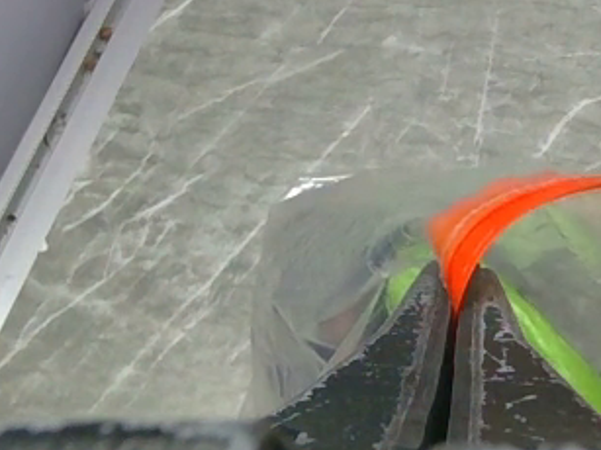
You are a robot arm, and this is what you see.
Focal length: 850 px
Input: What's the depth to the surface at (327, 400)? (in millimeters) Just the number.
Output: 89
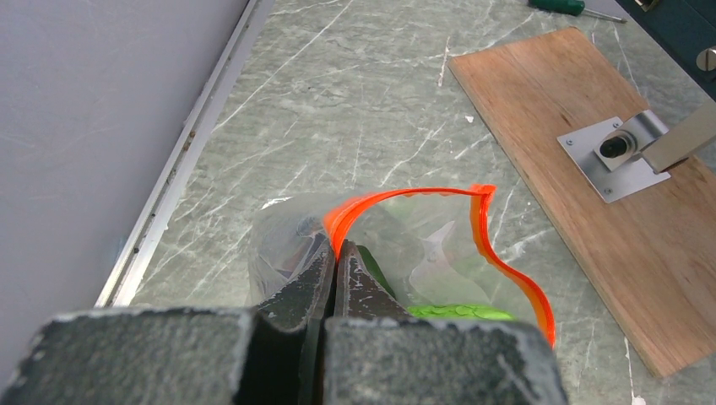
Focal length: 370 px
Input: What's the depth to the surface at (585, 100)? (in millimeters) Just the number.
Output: 489
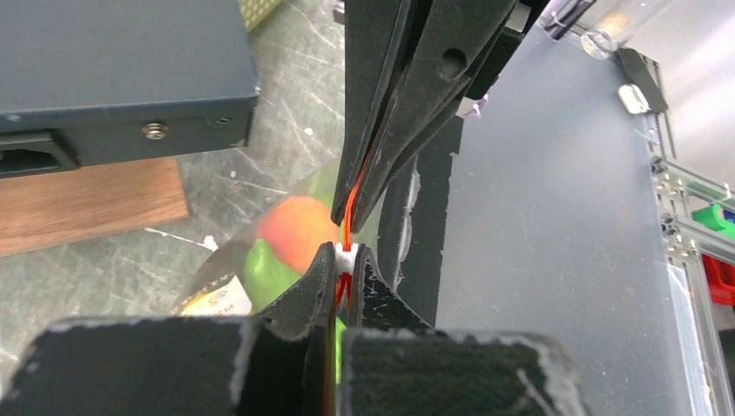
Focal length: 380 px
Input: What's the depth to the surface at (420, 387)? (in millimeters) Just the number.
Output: 31
